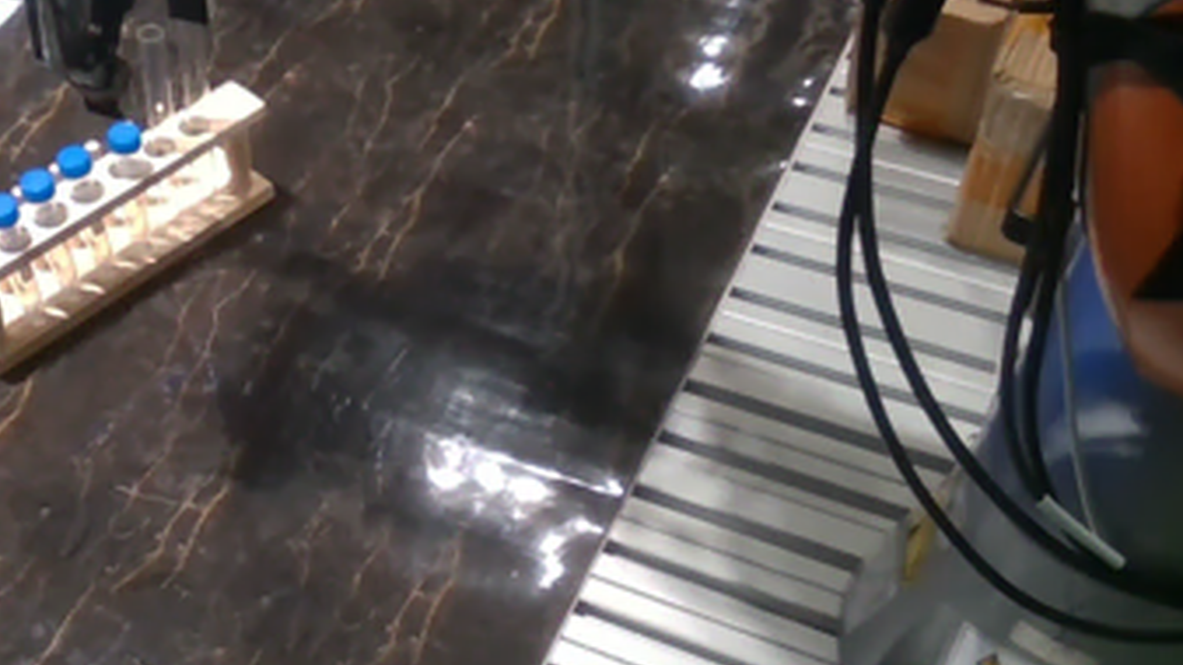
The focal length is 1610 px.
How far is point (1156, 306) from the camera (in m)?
0.502
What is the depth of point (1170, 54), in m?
0.475
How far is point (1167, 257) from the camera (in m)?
0.493
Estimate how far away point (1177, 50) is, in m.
0.473
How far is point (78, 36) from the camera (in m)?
0.748
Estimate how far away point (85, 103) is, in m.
0.798
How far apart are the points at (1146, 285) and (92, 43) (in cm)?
47.7
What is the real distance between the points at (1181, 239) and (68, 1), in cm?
47.2
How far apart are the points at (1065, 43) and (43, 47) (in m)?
0.452
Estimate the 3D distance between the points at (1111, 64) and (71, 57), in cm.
45.1
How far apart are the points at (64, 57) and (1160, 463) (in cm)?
49.5
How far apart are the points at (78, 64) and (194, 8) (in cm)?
12.1
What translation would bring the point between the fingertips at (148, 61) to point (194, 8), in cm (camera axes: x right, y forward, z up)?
2.2, 1.9, 3.2
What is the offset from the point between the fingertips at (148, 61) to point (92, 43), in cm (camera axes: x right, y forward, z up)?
-1.8, -6.9, -0.6
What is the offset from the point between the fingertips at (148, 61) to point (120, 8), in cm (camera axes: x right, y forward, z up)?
-0.4, -7.2, 1.0
